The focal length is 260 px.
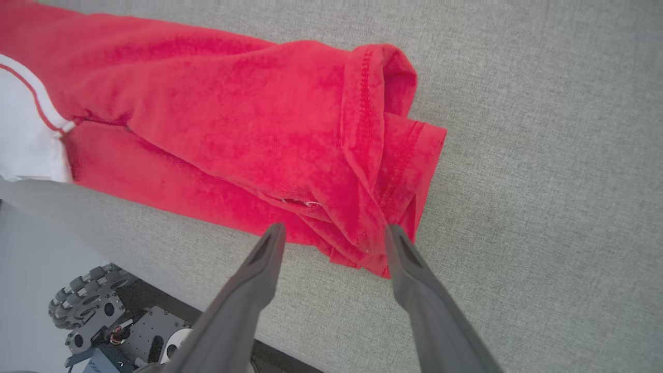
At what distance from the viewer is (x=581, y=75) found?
0.147 meters

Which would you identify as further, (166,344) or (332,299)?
(166,344)

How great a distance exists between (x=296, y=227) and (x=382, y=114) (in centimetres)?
8.9

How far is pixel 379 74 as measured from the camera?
0.131m

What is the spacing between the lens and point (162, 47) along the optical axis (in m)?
0.186

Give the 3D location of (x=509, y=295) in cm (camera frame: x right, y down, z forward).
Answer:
(10.8, 6.5, 14.9)

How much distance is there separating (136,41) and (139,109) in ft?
0.195

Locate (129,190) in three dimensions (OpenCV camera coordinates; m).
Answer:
(-0.160, 0.003, 0.201)

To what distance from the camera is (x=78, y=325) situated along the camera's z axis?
449 millimetres

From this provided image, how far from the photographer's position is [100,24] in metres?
0.201

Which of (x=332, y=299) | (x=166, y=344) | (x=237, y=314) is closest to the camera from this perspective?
(x=237, y=314)

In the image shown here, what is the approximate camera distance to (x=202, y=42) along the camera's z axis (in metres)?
0.181

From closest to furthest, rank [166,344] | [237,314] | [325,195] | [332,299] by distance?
1. [237,314]
2. [325,195]
3. [332,299]
4. [166,344]

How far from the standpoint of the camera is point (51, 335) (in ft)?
1.577

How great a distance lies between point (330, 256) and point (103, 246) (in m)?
0.225

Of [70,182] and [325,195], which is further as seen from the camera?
[70,182]

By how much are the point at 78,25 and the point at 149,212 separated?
0.563 feet

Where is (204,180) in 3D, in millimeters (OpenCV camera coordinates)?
(-90, -5, 183)

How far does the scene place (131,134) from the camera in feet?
0.624

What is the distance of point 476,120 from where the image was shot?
0.155m

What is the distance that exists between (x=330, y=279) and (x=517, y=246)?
4.60 inches

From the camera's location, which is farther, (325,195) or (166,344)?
(166,344)

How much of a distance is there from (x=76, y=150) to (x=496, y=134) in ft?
1.039
